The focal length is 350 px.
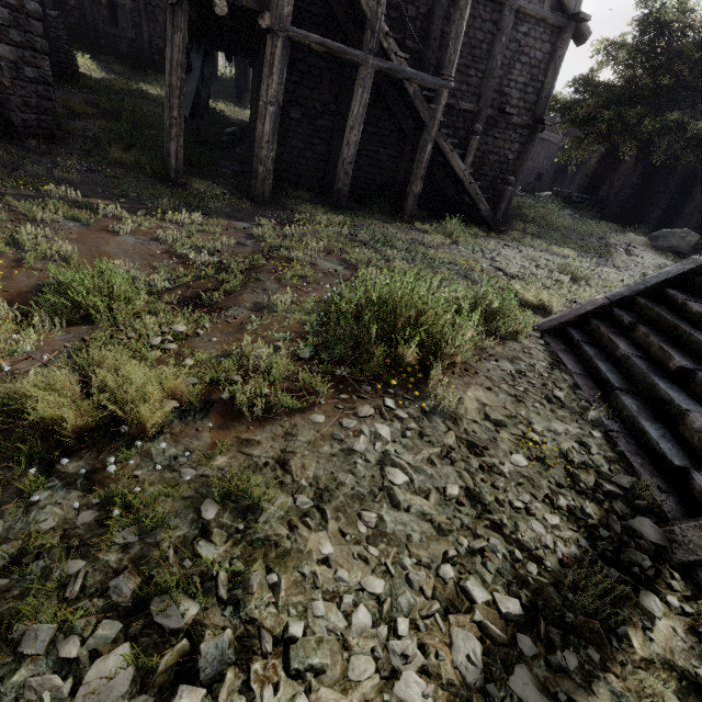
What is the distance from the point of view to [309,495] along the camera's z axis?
2355mm

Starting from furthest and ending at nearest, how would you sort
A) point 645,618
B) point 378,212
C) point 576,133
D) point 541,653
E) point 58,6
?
point 576,133 > point 58,6 > point 378,212 > point 645,618 > point 541,653

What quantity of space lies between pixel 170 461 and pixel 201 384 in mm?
732

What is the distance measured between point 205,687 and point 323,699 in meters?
0.50

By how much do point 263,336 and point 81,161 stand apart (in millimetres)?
8859

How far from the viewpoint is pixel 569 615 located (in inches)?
78.2

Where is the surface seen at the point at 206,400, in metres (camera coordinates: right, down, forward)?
(-1.20, 0.42, 2.92)

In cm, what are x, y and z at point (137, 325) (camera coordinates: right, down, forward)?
(-258, -31, 424)

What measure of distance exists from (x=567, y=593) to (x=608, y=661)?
324mm

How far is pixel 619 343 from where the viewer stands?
14.8 feet

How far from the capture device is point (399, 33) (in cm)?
1087

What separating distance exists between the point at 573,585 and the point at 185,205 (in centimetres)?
969

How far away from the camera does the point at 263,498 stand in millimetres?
2154

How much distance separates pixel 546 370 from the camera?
4547 millimetres

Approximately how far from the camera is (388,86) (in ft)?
37.2

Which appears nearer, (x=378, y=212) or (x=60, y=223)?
(x=60, y=223)

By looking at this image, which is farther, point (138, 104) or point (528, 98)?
point (138, 104)

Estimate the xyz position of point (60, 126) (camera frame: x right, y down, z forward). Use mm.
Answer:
(-8053, -6226, 9742)

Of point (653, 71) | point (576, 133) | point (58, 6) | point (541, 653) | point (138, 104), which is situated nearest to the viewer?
point (541, 653)

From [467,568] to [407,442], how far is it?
39.9 inches

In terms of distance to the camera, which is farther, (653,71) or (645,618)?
(653,71)

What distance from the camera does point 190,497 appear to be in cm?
218

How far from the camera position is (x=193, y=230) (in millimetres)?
7500
